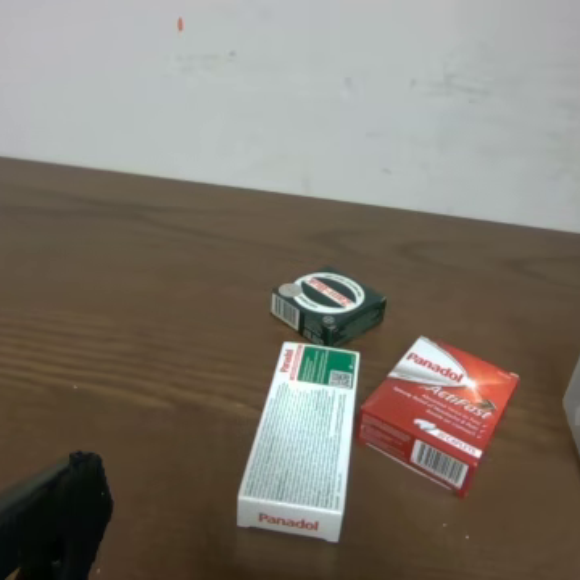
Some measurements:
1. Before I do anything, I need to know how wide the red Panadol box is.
2.6 in.
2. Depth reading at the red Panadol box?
11.8 in.
